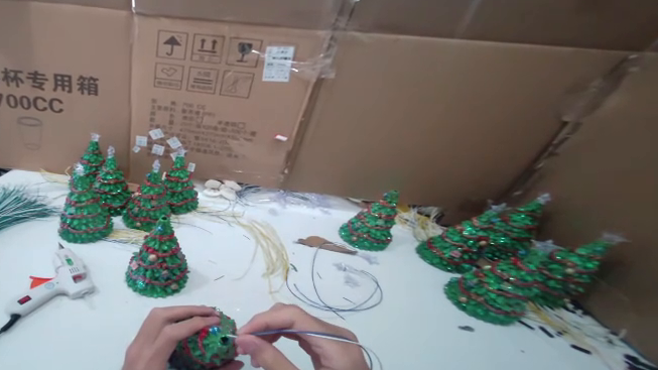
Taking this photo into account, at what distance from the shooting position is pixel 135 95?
0.587 metres

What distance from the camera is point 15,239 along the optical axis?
40.3cm

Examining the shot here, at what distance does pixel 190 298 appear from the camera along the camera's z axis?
1.499ft

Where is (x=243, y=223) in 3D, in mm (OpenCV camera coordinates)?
(-179, 114, 691)

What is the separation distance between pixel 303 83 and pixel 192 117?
0.243 m

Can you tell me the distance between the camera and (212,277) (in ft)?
1.676

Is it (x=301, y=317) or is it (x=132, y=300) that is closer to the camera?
(x=301, y=317)

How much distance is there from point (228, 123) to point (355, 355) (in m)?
0.562

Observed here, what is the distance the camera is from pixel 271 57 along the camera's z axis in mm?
591

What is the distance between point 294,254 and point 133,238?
0.318 m

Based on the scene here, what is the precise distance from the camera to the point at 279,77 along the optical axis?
616 mm

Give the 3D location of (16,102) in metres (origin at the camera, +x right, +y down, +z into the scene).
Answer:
(-0.667, -0.247, 0.497)

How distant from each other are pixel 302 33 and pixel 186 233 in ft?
1.772

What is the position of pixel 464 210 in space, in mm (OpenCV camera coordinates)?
(295, 77, 946)

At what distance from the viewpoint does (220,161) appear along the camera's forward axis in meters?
0.693

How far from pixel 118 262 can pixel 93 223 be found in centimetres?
10.1

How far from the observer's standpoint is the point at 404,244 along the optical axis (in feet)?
2.681

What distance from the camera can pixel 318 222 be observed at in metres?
0.791

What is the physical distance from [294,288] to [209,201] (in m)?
0.312
